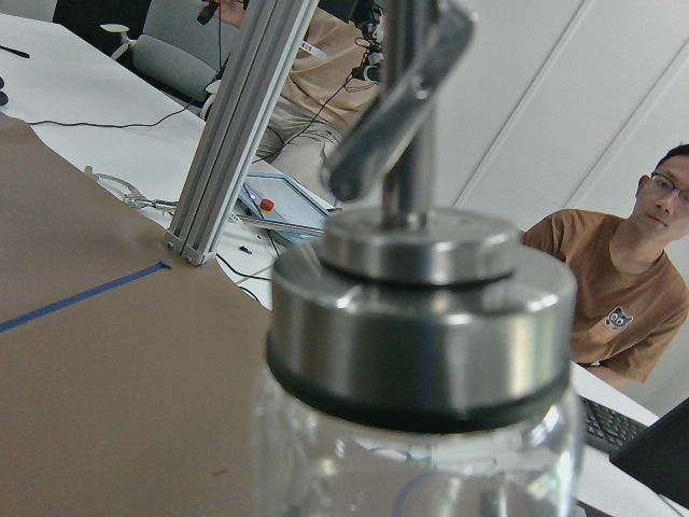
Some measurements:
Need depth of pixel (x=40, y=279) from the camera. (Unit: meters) 0.53 m
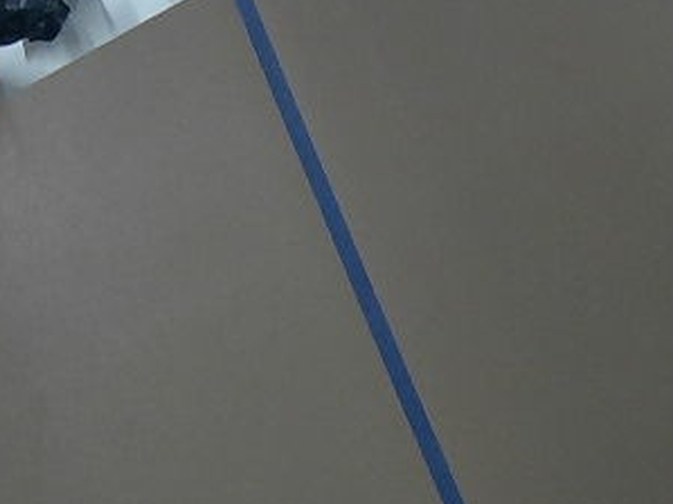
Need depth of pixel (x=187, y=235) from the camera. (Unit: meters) 0.56 m
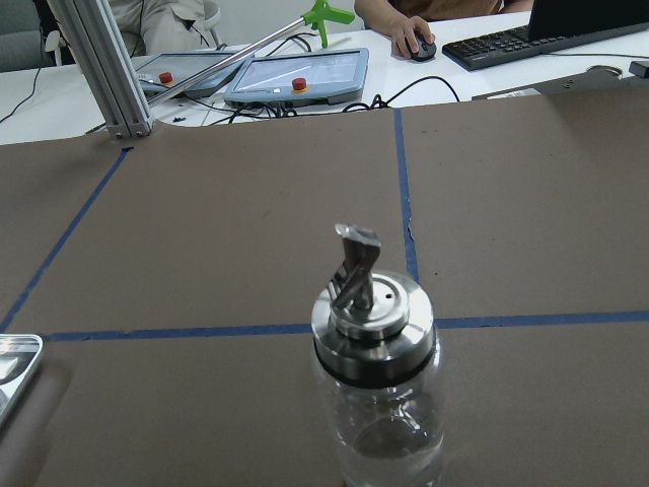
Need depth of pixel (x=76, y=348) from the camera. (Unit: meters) 0.42 m
